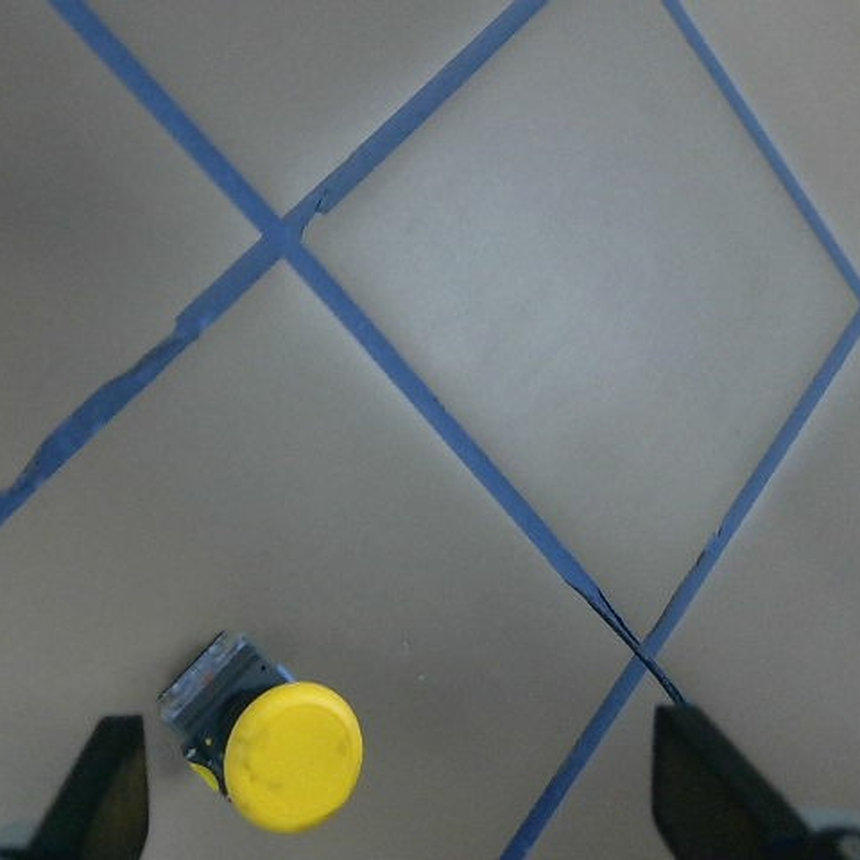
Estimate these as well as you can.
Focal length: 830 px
Operator: how far do my fingers have to go to hit the yellow button at [294, 753], each way
Use cm. Positive means left and up and forward.
Robot: [+2.2, -3.4, +5.6]
